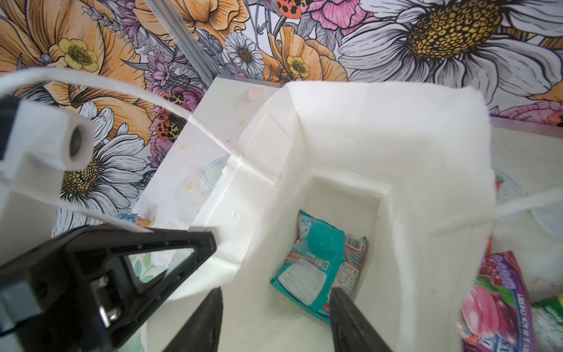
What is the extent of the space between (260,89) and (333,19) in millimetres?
259

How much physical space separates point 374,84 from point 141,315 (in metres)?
0.21

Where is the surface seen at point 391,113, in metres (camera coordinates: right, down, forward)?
(0.086, -0.050, 0.145)

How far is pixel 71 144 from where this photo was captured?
11.6cm

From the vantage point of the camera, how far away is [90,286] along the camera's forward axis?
0.11 m

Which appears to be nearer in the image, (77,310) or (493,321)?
(77,310)

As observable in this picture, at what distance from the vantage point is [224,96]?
60.7cm

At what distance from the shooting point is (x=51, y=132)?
10.5 cm

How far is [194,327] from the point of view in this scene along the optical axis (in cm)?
6.7

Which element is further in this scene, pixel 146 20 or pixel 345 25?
pixel 146 20

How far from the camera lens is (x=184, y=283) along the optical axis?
154 mm

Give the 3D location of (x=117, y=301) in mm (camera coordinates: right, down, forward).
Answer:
(-98, 66, 121)

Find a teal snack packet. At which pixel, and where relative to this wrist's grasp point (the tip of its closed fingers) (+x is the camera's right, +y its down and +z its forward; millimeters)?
(320, 262), offset (70, 59, 212)

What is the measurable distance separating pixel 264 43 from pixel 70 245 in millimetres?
521

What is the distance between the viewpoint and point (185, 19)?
54.3 cm

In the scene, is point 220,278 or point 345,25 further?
point 345,25

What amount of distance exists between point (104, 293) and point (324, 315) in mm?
261

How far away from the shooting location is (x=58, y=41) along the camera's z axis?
406mm
